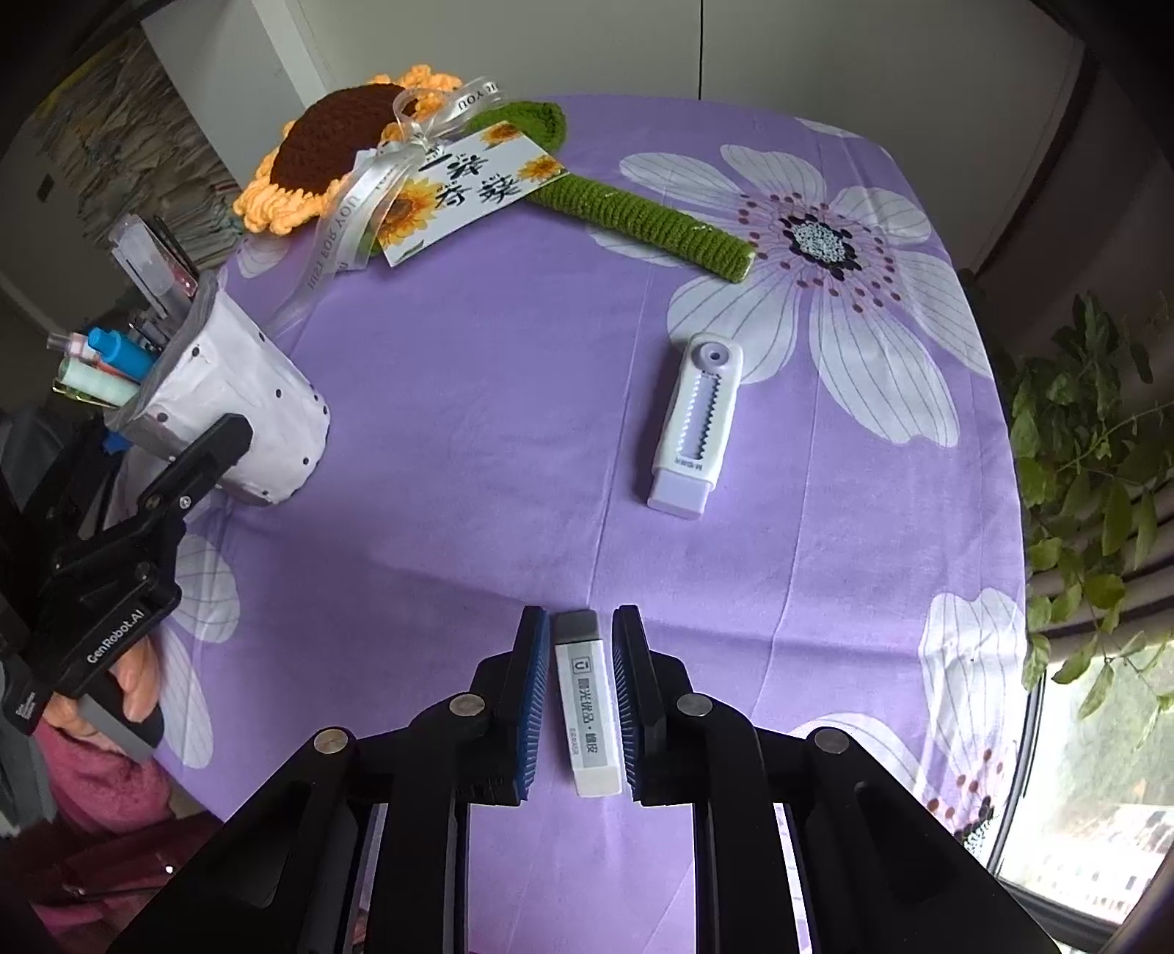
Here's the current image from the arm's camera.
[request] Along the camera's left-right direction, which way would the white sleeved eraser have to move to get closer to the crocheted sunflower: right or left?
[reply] left
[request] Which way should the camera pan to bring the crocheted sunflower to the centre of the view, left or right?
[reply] left
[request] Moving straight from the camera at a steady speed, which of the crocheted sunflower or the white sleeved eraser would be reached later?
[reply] the crocheted sunflower
